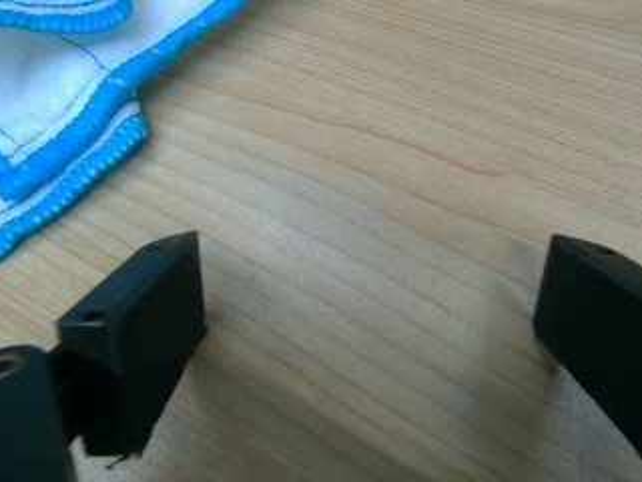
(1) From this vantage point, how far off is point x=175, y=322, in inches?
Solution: 3.0 in.
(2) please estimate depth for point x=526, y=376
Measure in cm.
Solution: 9.3 cm.
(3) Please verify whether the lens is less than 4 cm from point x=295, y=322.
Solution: No.
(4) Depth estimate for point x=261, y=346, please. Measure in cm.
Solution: 9.7 cm.
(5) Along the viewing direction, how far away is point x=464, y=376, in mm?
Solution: 93 mm.
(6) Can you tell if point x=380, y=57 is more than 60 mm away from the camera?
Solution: Yes.
